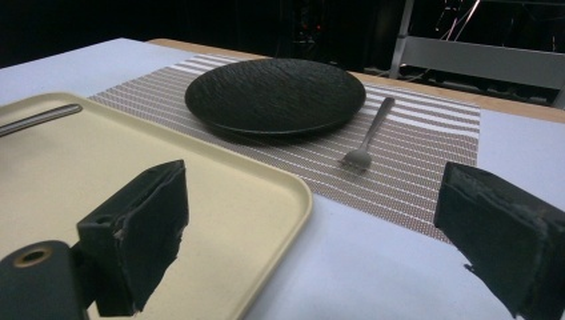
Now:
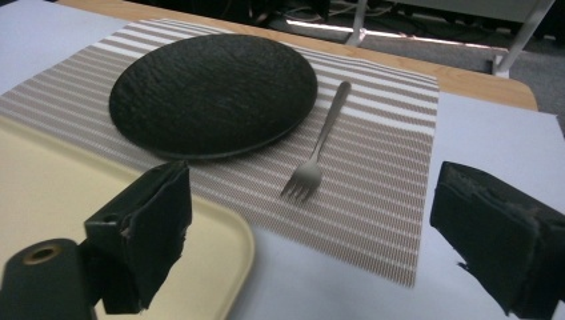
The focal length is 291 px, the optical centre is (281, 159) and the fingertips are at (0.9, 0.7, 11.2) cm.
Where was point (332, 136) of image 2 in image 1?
[379, 134]
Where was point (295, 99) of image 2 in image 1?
[344, 103]
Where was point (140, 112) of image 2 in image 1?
[210, 105]
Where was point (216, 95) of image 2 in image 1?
[274, 99]
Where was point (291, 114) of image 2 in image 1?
[341, 111]
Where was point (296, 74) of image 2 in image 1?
[345, 86]
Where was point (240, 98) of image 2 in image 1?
[295, 102]
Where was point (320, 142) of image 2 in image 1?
[368, 137]
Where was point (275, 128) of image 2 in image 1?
[327, 120]
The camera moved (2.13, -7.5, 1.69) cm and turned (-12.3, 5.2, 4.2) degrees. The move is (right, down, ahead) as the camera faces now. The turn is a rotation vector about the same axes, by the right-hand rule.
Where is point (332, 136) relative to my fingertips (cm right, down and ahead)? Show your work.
Same point in image 1: (379, 134)
Lens distortion: small
Without the rotation = (379, 134) rotated by (12.3, -5.2, -4.2) degrees = (350, 64)
Parallax in y = 64 - 136 = -72 px
Pixels from centre = 64 - 159 = -95 px
Depth = (focal length * move down - pixels from centre * move ahead) / parallax = (291 * (-7.5) - (-95) * 1.69) / (-72) = (-2182.5 - (-160.55)) / (-72) = -2021.95 / (-72) = 28.1 cm
Right of the camera = (x - centre x) * depth / focal length = (332 - 281) * 28.1 / 291 = 4.9 cm
Down from the camera = (y - centre y) * depth / focal length = (136 - 159) * 28.1 / 291 = -2.2 cm
Offset = (right, down, depth) - fingertips = (4.9, -2.2, 28.1) - (0.9, 0.7, 11.2) = (4.0, -2.9, 16.9) cm
Between the fingers? no
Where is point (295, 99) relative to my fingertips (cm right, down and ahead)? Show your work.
Same point in image 1: (344, 103)
Lens distortion: small
Without the rotation = (344, 103) rotated by (12.3, -5.2, -4.2) degrees = (313, 32)
Parallax in y = 32 - 99 = -67 px
Pixels from centre = 32 - 159 = -127 px
Depth = (focal length * move down - pixels from centre * move ahead) / parallax = (291 * (-7.5) - (-127) * 1.69) / (-67) = (-2182.5 - (-214.63)) / (-67) = -1967.87 / (-67) = 29.4 cm
Right of the camera = (x - centre x) * depth / focal length = (295 - 281) * 29.4 / 291 = 1.4 cm
Down from the camera = (y - centre y) * depth / focal length = (99 - 159) * 29.4 / 291 = -6.1 cm
Offset = (right, down, depth) - fingertips = (1.4, -6.1, 29.4) - (0.9, 0.7, 11.2) = (0.5, -6.8, 18.2) cm
Between the fingers? no
